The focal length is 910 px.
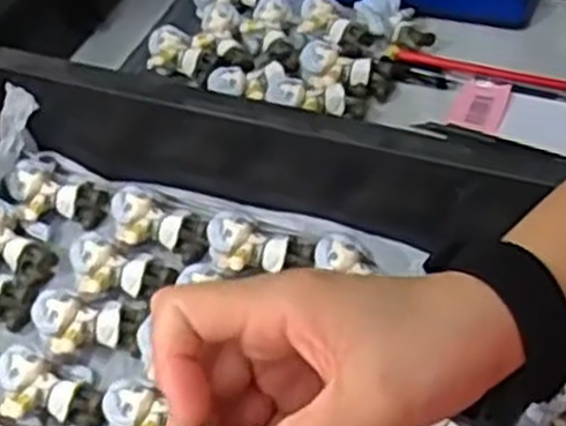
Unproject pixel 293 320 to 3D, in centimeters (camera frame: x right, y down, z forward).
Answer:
(0.4, 3.4, 29.3)

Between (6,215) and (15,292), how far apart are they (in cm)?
5.3

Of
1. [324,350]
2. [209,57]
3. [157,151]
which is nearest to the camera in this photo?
[324,350]

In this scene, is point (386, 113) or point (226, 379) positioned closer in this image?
point (226, 379)

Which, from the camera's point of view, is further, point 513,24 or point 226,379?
point 513,24

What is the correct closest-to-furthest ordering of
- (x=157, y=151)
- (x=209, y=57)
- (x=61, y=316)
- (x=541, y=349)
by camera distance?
1. (x=541, y=349)
2. (x=61, y=316)
3. (x=157, y=151)
4. (x=209, y=57)

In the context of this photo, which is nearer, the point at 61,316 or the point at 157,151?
the point at 61,316

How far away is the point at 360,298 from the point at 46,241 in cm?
30.7

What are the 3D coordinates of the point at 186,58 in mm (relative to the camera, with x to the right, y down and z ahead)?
(-66, -106, 630)

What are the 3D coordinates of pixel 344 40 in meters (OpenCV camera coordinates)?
(0.041, -0.116, 0.613)

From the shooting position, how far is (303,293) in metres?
0.30

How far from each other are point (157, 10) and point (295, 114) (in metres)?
0.28

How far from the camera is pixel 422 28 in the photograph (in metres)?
0.60

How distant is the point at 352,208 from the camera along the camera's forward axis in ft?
1.67

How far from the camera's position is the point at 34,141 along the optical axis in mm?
572

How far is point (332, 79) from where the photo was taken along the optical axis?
586mm

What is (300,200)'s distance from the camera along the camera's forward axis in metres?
0.52

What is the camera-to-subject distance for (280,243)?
0.51m

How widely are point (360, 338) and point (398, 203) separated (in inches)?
8.79

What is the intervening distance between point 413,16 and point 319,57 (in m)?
0.08

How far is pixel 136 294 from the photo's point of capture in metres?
0.51

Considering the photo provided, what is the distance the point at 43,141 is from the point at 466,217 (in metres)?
0.27

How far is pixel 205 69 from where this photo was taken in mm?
623
